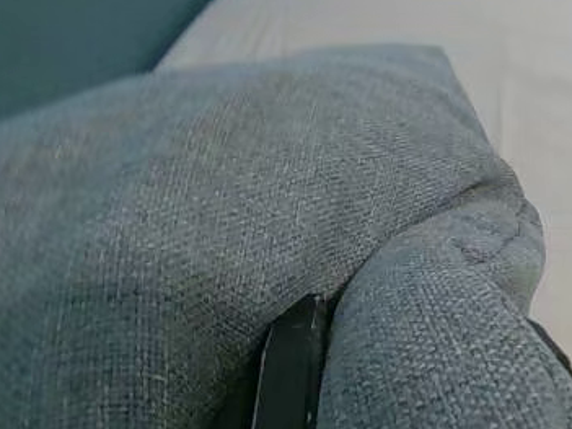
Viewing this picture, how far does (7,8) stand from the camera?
1.714 ft

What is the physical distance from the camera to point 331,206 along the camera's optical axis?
109 mm

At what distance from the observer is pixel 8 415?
77mm

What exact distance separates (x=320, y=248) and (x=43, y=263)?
3.9 cm

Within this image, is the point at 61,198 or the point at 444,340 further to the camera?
the point at 61,198

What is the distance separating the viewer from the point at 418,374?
0.066m

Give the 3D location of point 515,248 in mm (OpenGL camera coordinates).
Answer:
(44, -7, -124)

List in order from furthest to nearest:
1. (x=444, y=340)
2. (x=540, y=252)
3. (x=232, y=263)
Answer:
(x=540, y=252) → (x=232, y=263) → (x=444, y=340)

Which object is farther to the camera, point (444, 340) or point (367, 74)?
point (367, 74)

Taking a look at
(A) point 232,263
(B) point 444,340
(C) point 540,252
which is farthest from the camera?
(C) point 540,252

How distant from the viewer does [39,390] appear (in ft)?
0.251

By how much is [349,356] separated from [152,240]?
0.031 meters

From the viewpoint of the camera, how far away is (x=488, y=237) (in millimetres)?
118

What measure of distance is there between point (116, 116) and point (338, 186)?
0.139 feet

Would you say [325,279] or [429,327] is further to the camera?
[325,279]

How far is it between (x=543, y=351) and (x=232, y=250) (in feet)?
0.142

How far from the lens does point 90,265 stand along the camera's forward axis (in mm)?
87

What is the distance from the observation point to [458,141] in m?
0.142

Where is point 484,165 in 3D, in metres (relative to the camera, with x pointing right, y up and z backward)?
(0.044, 0.011, -0.142)

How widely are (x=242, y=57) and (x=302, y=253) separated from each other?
0.612m

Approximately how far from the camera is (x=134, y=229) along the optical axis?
9.0cm

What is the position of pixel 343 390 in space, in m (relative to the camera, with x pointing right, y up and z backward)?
(0.006, -0.019, -0.072)
